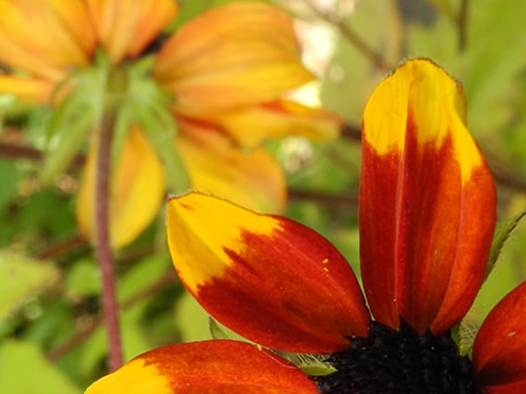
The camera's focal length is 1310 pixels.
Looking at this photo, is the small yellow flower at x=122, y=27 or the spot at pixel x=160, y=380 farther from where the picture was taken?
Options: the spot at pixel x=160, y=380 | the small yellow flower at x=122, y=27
the small yellow flower at x=122, y=27
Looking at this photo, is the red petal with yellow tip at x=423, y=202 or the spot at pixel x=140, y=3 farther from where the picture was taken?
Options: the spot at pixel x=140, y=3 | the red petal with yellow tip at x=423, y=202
the spot at pixel x=140, y=3
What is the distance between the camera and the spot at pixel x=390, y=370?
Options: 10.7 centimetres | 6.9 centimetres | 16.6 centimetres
10.7 centimetres
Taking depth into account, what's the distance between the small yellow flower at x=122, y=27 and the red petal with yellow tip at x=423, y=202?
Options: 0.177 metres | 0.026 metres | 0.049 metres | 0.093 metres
0.049 metres
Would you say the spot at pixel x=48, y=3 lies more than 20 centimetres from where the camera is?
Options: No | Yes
No
